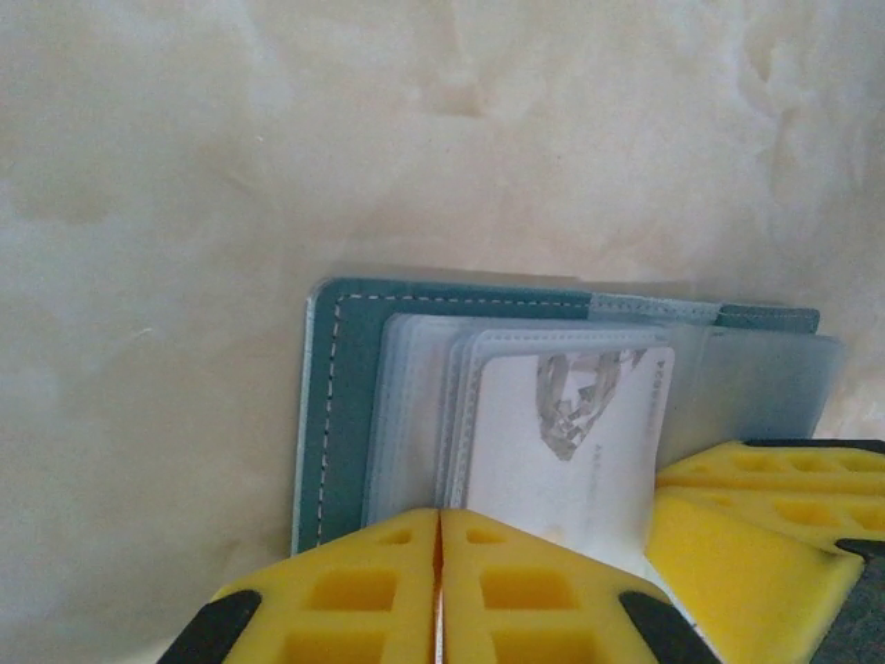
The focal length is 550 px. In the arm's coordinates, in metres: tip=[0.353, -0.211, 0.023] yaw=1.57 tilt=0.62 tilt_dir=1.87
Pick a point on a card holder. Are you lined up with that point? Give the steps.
Card holder: at (338, 415)
Where the gripper would land, going straight down: (405, 505)
Gap right in the image ≈ -0.014 m
Gap up in the image ≈ 0.023 m
Image right, in the arm's axes = (cos(yaw), sin(yaw)) = (cos(1.57), sin(1.57)) = (0.001, 1.000)
Image up, in the arm's axes = (-sin(yaw), cos(yaw)) = (-1.000, 0.001)
Move = gap right × image right + gap up × image up = -0.014 × (0.001, 1.000) + 0.023 × (-1.000, 0.001) = (-0.023, -0.014) m
Target = tip + move = (0.353, -0.211) + (-0.023, -0.014) = (0.330, -0.225) m
Distance to move = √((-0.023)² + (-0.014)²) = 0.027 m
Lined up (within 0.02 m)? 0.027 ≥ 0.02, so no
